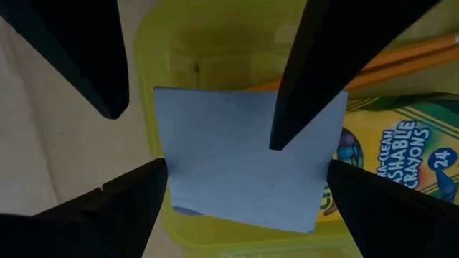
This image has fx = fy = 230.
### Is the crayon box at x=401, y=161 inside 2 inches of the manipulator's finger tips?
no

### Is the orange pencils at x=415, y=58 inside 2 inches of the manipulator's finger tips?
no

### How far up or down in the gripper frame must the TCP shift to be aligned with the pale block at x=244, y=168? Use inches.
up 0.1 inches

